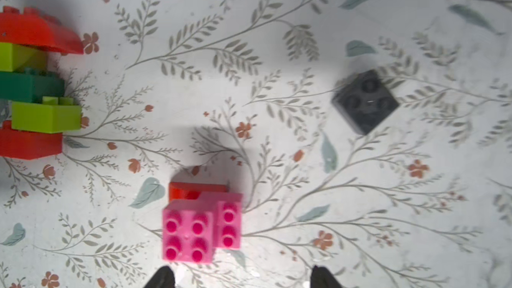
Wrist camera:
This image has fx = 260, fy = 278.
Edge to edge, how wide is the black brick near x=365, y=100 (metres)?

0.03

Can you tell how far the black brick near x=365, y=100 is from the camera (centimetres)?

18

